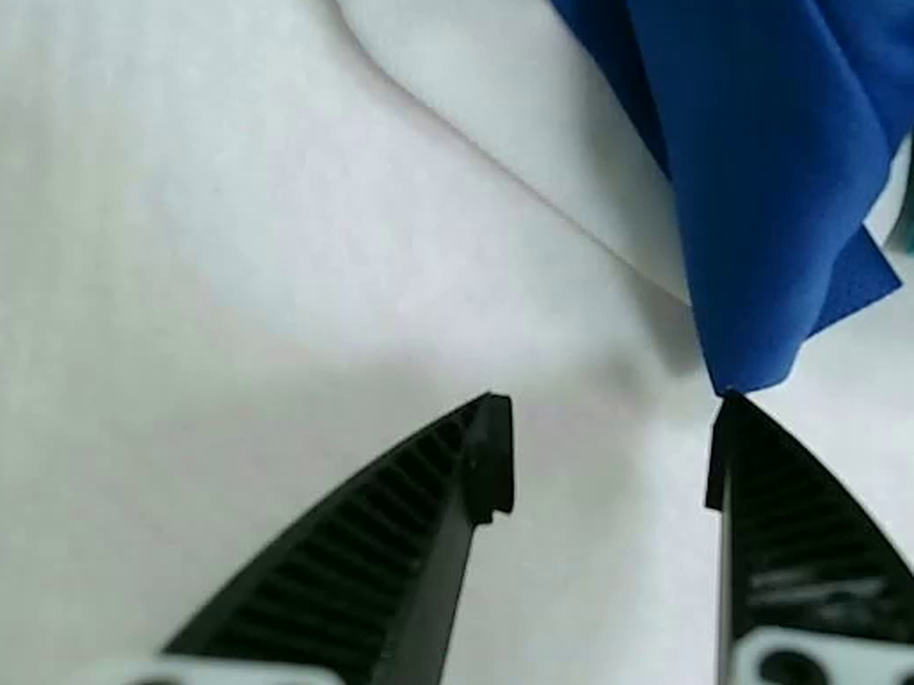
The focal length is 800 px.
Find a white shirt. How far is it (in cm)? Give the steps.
Location: (463, 40)
Endpoints: (454, 123), (577, 41)
Apparent size = √((577 - 454)² + (123 - 41)²) = 148 px
Actual size ≈ 2.8 cm
Depth = focal length × actual size / apparent size = 800 × 2.8 / 148 = 15.1 cm
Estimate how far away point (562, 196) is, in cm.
14.8
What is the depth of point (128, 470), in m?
0.141
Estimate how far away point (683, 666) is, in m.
0.136
